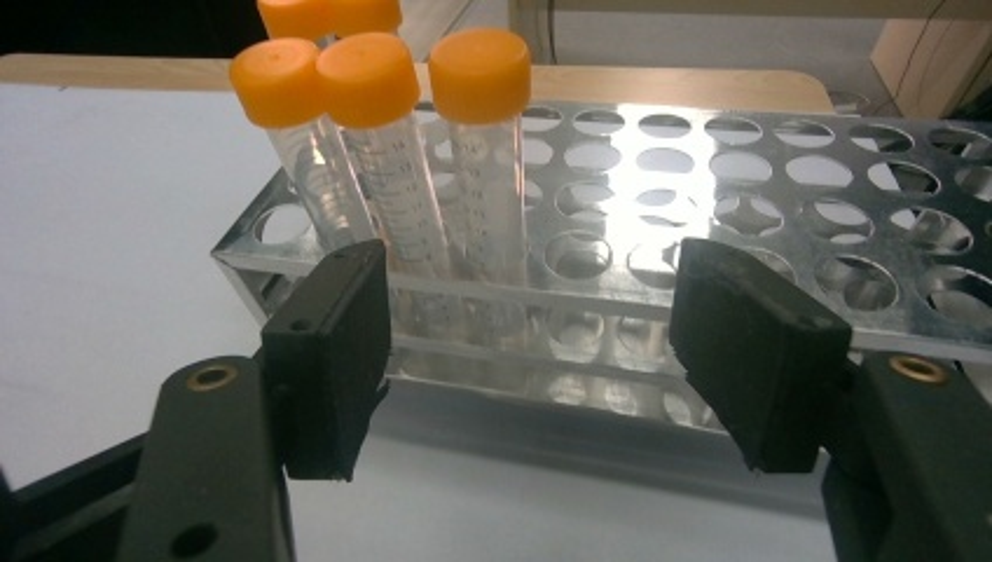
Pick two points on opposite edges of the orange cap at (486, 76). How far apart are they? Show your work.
Actual span ≈ 2.0 cm
Edge pixels: (431, 76), (529, 76)
Span in pixels = 529 - 431 = 98 px
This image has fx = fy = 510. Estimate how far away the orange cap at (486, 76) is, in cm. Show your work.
Distance from the camera = focal length × actual span / span in pixels = 510 × 2.0 / 98 = 10.4 cm
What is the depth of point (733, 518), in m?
0.161
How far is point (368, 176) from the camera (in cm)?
12.3
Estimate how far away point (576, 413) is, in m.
0.185
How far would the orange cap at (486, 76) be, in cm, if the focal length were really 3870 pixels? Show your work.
Distance from the camera = focal length × actual span / span in pixels = 3870 × 2.0 / 98 = 79.0 cm
